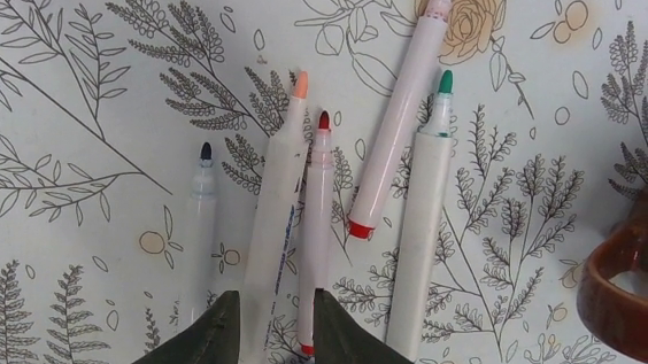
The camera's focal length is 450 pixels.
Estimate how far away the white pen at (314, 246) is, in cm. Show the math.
Actual span ≈ 8.8 cm
Opposite edges: (308, 354), (323, 112)
Apparent span = sqrt((323 - 308)^2 + (354 - 112)^2) = 242 px
Depth = focal length * actual span / apparent span = 450 * 8.8 / 242 = 16.4 cm
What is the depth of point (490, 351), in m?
0.196
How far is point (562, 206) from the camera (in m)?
0.173
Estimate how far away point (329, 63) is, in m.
0.139
